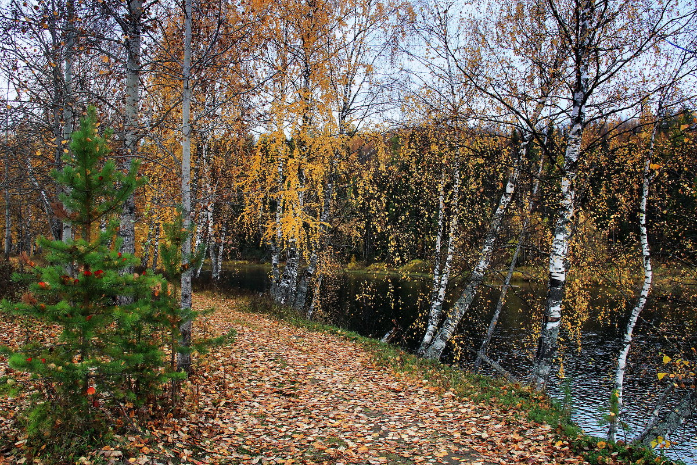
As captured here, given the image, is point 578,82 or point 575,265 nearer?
point 578,82

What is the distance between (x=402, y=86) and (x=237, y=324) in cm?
874

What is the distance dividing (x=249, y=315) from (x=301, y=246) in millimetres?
2991

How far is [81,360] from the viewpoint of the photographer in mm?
3816

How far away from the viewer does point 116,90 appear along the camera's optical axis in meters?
11.3

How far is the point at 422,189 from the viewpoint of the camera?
12.2m

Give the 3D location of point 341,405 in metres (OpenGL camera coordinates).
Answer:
(-0.11, -2.97, -6.29)

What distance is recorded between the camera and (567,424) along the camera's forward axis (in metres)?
5.96

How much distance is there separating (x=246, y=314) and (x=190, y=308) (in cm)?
777

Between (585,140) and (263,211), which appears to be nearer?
(585,140)

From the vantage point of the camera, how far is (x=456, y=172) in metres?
10.5

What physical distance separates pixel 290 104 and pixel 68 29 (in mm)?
4915

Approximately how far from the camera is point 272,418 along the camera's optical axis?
5.58 metres

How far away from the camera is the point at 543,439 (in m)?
5.31

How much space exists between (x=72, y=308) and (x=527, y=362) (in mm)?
14613

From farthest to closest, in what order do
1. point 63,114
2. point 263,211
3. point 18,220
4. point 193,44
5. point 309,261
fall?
point 18,220
point 263,211
point 309,261
point 63,114
point 193,44

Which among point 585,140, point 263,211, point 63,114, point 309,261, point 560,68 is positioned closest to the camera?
point 560,68

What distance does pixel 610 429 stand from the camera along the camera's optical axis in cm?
614

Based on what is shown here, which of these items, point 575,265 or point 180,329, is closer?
point 180,329

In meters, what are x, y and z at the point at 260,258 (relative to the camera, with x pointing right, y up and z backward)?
(-11.94, -3.59, -49.69)

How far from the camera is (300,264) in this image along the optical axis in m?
20.2

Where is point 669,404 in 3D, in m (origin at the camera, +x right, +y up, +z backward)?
(9.28, -4.97, -10.57)

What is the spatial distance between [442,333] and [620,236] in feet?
59.5
